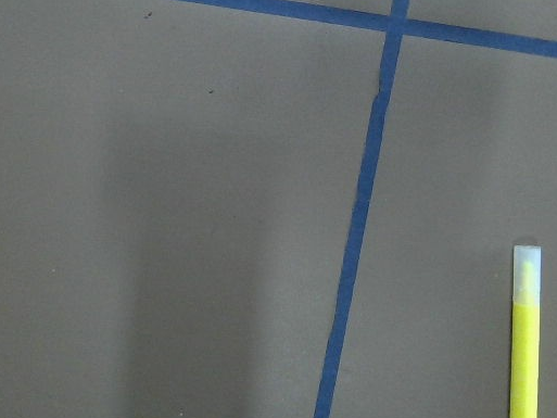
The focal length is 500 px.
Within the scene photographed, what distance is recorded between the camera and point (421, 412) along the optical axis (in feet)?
1.102

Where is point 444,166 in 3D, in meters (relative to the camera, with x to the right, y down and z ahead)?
(0.106, -0.027, 0.320)

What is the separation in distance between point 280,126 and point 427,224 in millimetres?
114

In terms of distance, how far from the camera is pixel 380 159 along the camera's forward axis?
0.323 metres

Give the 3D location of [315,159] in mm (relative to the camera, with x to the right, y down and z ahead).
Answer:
(24, -33, 326)

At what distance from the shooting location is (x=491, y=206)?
0.320 meters

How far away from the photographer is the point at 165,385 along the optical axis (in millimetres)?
347

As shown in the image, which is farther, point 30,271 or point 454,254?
point 30,271

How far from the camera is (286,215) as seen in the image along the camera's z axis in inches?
13.02

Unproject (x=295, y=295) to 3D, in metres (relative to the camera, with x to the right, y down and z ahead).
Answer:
(0.011, 0.057, 0.335)

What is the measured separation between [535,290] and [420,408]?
10.7cm

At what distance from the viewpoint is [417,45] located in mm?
314

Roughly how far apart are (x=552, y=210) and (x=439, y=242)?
73mm

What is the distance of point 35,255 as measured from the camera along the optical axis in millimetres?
346

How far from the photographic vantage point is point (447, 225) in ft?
1.061

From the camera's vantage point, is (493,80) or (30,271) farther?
(30,271)

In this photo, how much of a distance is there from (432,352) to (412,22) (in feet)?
0.698

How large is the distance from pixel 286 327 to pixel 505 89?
0.207 m

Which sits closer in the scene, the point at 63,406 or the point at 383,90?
the point at 383,90

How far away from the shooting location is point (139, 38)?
327mm

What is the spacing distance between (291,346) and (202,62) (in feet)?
0.647
